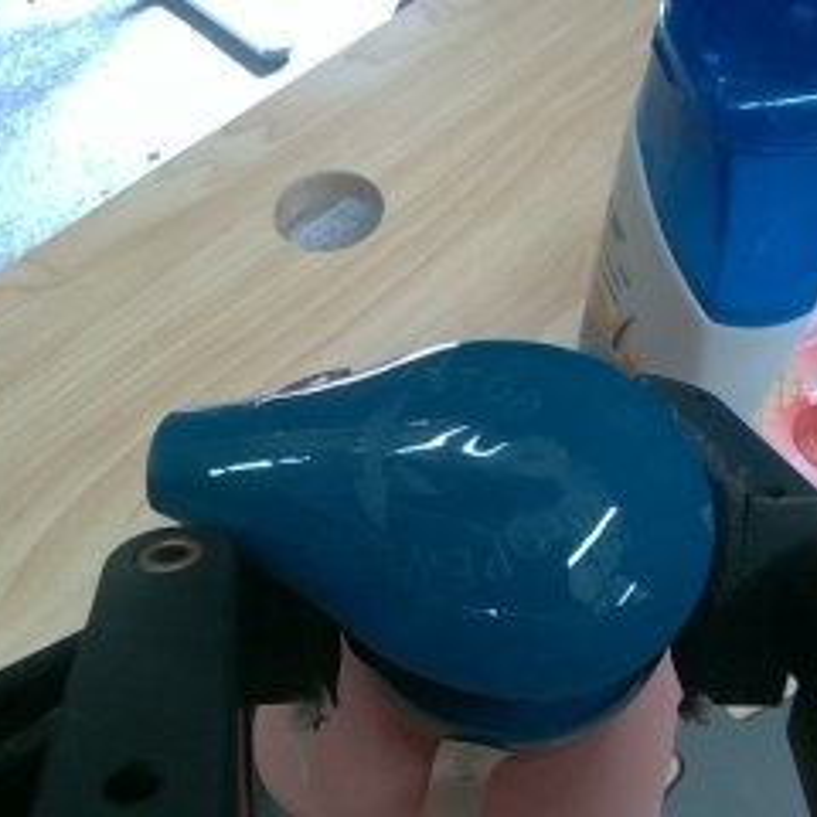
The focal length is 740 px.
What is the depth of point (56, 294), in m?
0.318
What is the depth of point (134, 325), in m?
0.307
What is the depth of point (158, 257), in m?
0.325
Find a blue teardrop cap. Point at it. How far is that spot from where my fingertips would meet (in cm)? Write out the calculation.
Where the fingertips would meet: at (485, 457), depth ≈ 11.4 cm
Blue teardrop cap: at (464, 488), depth ≈ 7.3 cm
Ahead = object depth − fingertip depth = 7.3 − 11.4 = -4.1 cm
Right of the fingertips ≈ -0.5 cm
Down from the fingertips ≈ 0.0 cm
Total distance = √(ahead² + right² + down²) = √((-4.1)² + (-0.5)² + 0.0²) = 4.1 cm
